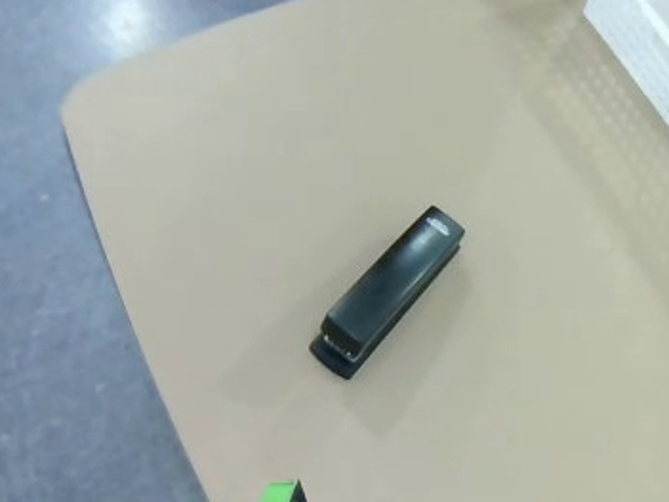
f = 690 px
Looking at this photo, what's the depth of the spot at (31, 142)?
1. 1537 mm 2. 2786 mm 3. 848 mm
1.

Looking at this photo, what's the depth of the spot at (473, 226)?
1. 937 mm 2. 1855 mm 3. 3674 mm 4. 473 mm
4.

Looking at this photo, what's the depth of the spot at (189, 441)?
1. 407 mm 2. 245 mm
1.

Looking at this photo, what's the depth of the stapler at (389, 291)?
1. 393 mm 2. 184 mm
1.

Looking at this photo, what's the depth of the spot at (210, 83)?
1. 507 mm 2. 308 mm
1.

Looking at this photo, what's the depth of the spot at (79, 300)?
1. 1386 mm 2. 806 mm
1.

